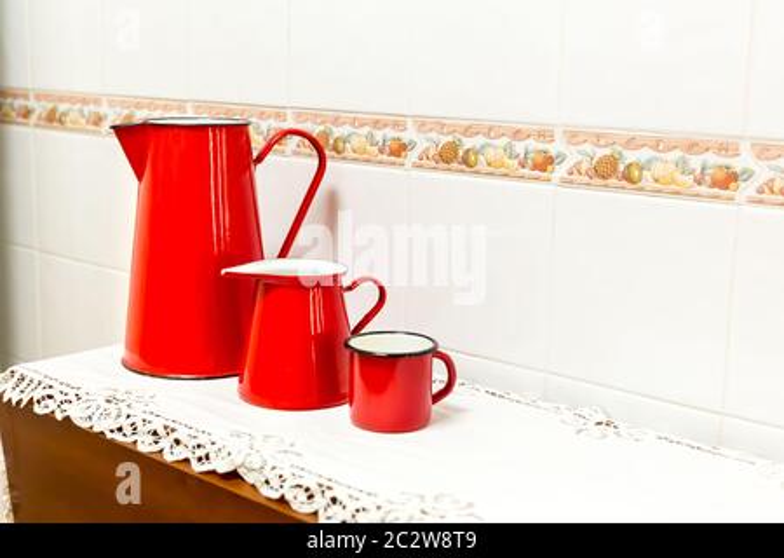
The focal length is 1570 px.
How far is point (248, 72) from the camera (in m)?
1.650
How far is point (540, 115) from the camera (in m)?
1.412
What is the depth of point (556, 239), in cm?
142.0
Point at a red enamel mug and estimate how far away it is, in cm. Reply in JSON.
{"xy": [394, 381], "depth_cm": 132.4}
